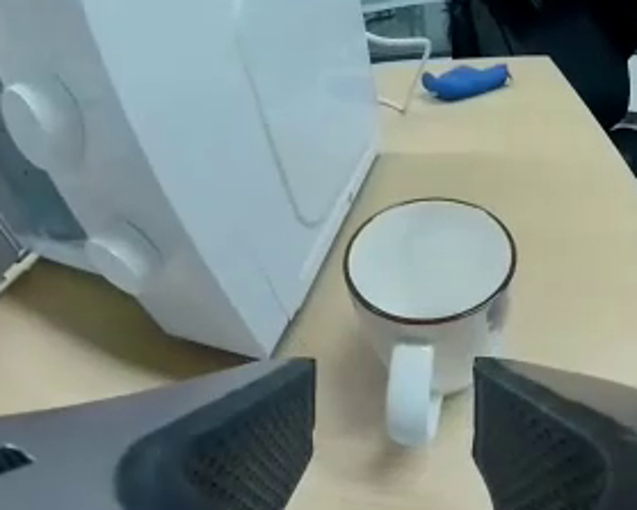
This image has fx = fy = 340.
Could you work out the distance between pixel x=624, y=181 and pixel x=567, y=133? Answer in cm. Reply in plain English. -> roughly 11.8 cm
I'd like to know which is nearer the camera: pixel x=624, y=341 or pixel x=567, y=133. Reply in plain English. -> Closer: pixel x=624, y=341
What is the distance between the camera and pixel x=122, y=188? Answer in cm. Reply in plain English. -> Approximately 14.9 cm.
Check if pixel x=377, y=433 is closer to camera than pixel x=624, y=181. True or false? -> true
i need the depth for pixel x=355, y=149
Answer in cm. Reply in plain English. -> 31.6 cm or so.
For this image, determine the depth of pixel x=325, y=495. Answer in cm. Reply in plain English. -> Approximately 16.5 cm.
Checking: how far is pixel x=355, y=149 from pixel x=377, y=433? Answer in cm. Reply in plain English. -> 23.9 cm or so.
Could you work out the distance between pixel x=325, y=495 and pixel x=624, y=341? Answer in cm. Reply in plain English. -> 18.7 cm or so.
